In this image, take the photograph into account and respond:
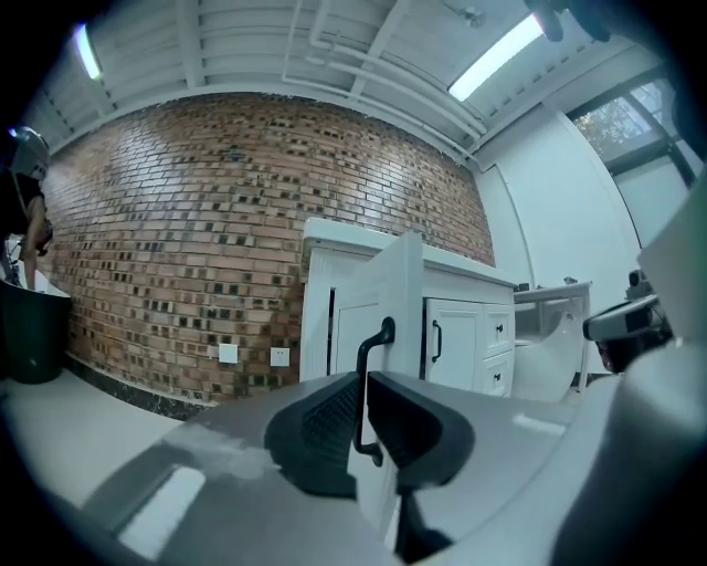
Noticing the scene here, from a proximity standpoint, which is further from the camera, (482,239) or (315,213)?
(482,239)

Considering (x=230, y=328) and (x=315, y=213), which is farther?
(x=315, y=213)

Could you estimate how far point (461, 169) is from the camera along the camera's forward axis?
1679 mm

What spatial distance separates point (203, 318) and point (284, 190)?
2.591 ft

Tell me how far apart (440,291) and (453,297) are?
6.7 centimetres

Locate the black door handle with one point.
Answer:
(362,357)

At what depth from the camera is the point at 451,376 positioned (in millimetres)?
470

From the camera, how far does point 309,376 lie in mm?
337

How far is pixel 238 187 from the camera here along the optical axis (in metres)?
0.747

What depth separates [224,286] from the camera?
0.665 meters

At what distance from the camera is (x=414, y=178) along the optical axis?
125.1cm

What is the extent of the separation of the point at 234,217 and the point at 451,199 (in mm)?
1786

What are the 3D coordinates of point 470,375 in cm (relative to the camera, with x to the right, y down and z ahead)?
(42.2, 33.5, 50.3)

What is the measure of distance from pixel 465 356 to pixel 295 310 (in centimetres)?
73.7

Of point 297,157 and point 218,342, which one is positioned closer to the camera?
point 218,342

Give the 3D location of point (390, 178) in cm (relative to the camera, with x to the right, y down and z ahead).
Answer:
(26.3, -81.4, 113.4)

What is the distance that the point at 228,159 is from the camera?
734mm

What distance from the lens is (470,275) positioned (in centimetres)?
54.9
